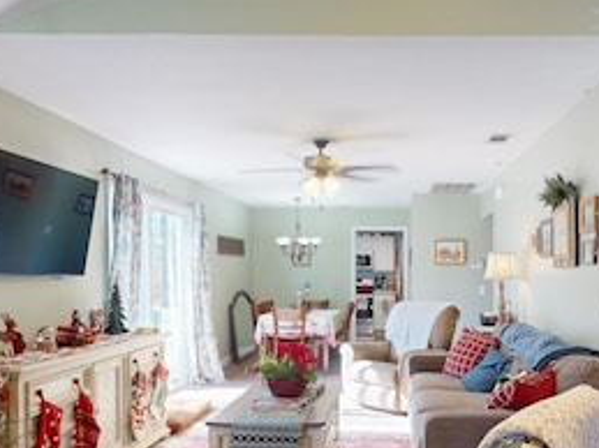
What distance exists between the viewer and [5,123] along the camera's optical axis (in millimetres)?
3698

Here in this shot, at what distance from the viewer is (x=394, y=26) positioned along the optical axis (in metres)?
2.63

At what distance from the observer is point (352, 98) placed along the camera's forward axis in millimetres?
3497

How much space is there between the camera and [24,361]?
303cm

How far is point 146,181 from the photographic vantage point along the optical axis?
18.4ft

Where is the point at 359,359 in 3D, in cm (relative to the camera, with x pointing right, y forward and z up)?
(63, 516, -133)

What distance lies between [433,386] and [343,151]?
2.24m

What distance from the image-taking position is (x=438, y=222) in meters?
7.22

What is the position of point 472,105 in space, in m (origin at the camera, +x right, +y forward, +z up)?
(1.16, 3.50, 0.77)

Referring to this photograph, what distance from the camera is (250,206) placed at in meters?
9.28

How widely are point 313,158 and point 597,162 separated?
232 cm

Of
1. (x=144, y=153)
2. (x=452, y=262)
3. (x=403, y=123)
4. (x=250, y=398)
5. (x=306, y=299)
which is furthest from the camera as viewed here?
(x=306, y=299)

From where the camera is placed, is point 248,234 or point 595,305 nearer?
point 595,305

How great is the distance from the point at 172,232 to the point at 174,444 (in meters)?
2.91

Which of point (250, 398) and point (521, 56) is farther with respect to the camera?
point (250, 398)

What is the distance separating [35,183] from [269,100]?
4.88ft

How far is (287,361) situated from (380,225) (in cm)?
598

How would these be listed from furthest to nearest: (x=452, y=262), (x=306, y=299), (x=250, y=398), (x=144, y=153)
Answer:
(x=306, y=299), (x=452, y=262), (x=144, y=153), (x=250, y=398)

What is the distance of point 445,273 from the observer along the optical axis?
7161 mm

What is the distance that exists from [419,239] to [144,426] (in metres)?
4.40

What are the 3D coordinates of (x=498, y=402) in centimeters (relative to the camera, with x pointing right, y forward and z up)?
(109, 273, -97)

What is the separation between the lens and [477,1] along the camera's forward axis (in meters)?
2.57

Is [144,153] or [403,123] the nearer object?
[403,123]
